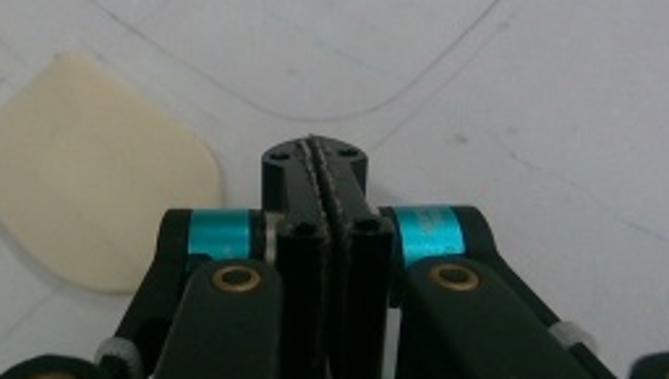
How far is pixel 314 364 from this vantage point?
0.078m

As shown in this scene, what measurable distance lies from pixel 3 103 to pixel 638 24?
14.9cm

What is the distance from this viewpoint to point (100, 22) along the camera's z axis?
5.57 inches

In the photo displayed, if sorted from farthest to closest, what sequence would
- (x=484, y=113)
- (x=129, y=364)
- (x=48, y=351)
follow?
(x=484, y=113), (x=48, y=351), (x=129, y=364)

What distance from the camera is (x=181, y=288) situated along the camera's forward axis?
0.074m

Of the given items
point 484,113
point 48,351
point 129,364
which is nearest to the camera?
point 129,364

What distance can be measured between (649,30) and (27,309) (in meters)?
0.145

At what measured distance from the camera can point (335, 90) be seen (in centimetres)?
12.9

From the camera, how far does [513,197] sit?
11.5 cm

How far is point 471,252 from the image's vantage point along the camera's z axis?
8.0 centimetres

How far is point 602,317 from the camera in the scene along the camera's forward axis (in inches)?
4.10

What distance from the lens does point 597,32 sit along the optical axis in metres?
0.135

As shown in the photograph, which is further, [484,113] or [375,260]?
[484,113]

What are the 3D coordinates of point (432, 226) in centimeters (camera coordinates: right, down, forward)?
(1.3, 0.5, 8.2)

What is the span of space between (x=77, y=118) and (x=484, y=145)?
0.091 m

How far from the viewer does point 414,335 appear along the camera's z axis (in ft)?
0.229

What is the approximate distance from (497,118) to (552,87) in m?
0.015

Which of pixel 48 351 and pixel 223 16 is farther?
pixel 223 16

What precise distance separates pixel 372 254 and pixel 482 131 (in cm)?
5.7

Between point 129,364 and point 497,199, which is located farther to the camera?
point 497,199

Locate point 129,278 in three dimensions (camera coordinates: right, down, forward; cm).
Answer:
(-4.0, 1.7, 10.7)

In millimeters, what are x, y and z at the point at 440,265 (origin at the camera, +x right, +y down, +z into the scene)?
(13, 9, 73)

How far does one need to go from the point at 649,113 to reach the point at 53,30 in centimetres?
14.1
